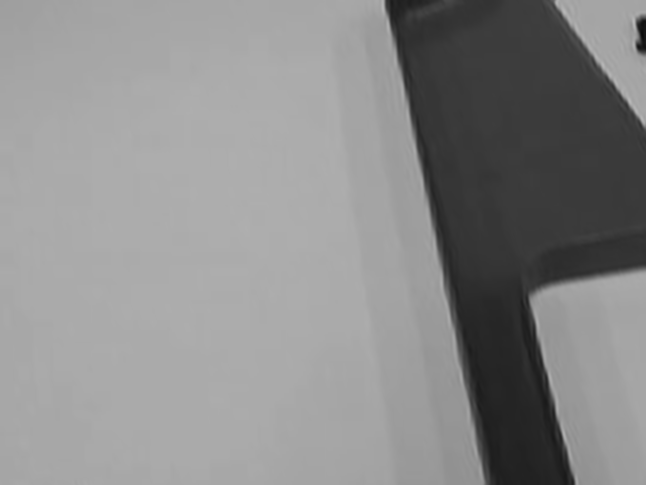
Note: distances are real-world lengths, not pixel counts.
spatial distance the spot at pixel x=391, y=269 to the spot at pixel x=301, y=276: 3 cm
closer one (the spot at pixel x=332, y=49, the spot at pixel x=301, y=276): The spot at pixel x=301, y=276
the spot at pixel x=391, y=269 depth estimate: 46 cm
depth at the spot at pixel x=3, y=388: 44 cm
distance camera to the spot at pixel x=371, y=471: 41 cm
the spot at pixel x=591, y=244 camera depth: 46 cm
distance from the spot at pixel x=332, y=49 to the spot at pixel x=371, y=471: 20 cm
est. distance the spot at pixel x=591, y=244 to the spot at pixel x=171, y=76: 17 cm
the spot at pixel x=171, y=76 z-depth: 55 cm
